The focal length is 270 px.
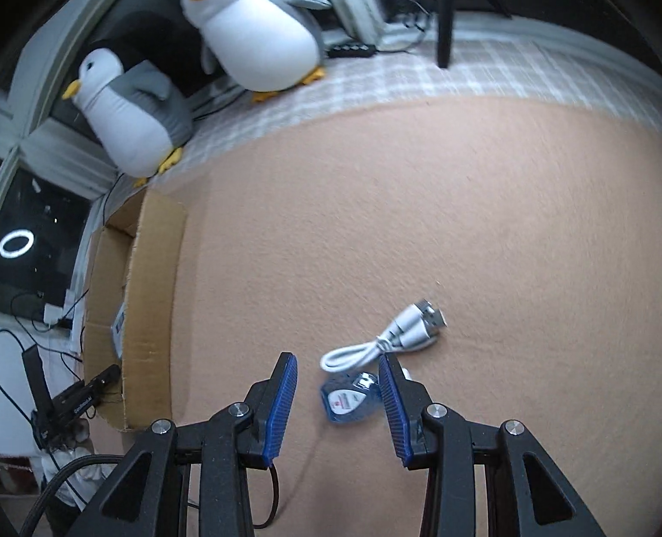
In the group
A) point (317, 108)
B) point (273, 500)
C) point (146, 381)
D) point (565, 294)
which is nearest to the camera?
point (565, 294)

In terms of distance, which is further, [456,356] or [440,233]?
[440,233]

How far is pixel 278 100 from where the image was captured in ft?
0.945

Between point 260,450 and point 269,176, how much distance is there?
235 millimetres

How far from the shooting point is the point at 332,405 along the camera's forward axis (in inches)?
5.66

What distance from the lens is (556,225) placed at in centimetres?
13.3

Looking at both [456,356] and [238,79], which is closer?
[456,356]

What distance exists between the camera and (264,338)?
0.196m

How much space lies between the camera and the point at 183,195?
306 millimetres

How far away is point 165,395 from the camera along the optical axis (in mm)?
216

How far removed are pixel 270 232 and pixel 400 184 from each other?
4.42 inches

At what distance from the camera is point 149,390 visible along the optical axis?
0.646 feet

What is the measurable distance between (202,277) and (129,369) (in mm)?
119

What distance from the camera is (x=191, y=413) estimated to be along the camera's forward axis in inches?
8.14

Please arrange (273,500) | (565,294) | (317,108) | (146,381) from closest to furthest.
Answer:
1. (565,294)
2. (273,500)
3. (146,381)
4. (317,108)

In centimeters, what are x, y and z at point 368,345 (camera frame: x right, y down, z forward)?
(2.3, 4.6, 15.4)

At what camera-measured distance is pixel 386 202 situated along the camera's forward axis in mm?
187

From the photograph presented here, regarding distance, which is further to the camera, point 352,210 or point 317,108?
point 317,108

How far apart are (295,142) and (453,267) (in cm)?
19.0

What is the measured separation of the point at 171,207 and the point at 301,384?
23.7 cm

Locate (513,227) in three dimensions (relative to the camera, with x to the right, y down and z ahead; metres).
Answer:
(0.121, -0.030, 0.146)

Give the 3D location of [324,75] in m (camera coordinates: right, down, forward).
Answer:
(-0.010, -0.245, 0.272)

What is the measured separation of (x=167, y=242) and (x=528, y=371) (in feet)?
1.106
